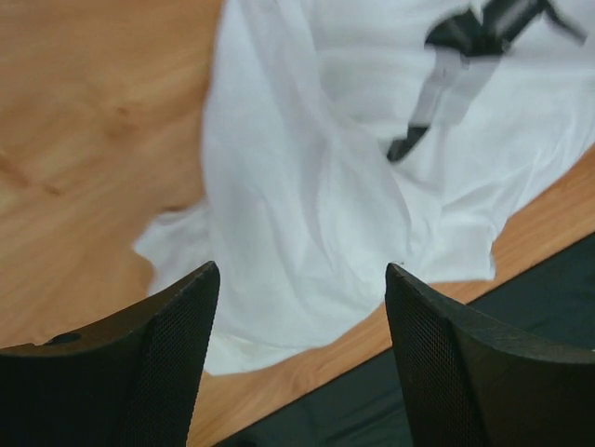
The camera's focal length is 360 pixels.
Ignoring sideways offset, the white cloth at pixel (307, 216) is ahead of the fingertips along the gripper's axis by 0.085 m.
